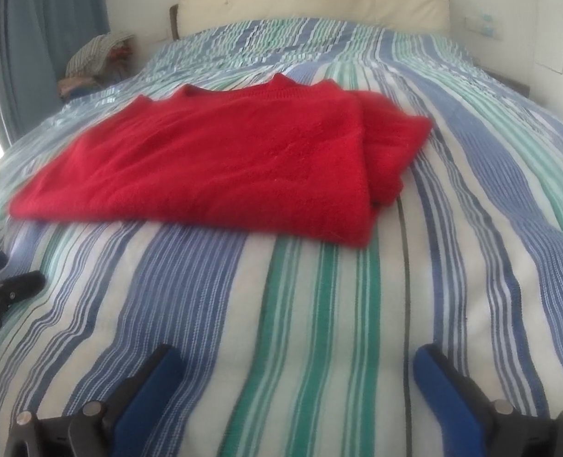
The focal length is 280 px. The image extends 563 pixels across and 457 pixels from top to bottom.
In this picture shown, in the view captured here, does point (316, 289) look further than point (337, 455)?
Yes

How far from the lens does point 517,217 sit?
126 mm

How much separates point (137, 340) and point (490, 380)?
0.444 feet

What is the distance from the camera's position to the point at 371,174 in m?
0.138

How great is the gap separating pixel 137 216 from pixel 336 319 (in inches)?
4.95

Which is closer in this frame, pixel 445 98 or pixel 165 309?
pixel 165 309

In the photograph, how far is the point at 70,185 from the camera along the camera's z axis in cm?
20.5

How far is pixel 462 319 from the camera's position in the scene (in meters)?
0.085

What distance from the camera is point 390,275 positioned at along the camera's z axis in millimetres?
107

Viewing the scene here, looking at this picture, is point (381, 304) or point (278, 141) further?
point (278, 141)

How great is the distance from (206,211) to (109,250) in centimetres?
6.2

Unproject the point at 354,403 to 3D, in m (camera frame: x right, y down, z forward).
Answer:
(0.024, 0.057, 0.078)

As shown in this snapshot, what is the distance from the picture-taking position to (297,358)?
0.304 feet

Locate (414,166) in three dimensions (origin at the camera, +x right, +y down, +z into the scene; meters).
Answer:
(0.085, -0.043, 0.168)

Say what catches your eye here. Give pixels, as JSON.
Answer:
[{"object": "cream headboard", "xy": [311, 2]}, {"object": "blue curtain", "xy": [44, 25]}]

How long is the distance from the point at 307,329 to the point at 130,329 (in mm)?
75

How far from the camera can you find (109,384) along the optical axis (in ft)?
0.272

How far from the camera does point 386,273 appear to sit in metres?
0.109
